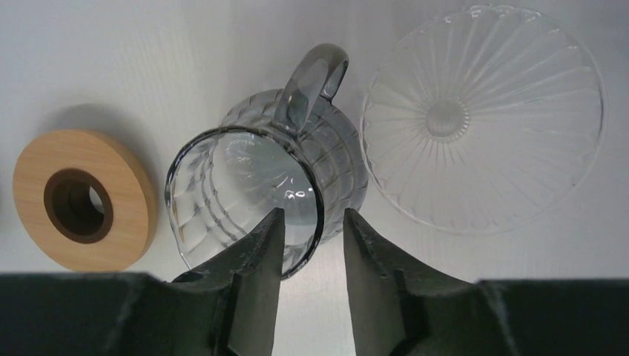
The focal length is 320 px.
(1) Say which is nearer to the lens: the point at [53, 87] or the point at [22, 233].
Solution: The nearer one is the point at [53, 87].
(2) Can you tell how far the point at [470, 124] is from the camera in inches?
Solution: Somewhere near 8.2 in.
(3) Estimate the distance between the camera and the point at [612, 179]. Use inches.
Solution: It's roughly 7.9 in from the lens.
(4) What's the distance to the point at [600, 233] from the camera position in inches?
Solution: Its depth is about 8.2 in.
(5) What is the distance between the camera and the point at [584, 245] in inches?
Solution: Approximately 8.4 in.
(6) Compute the depth of the point at [225, 147] in camera coordinates. Use inches.
Solution: Around 9.4 in.
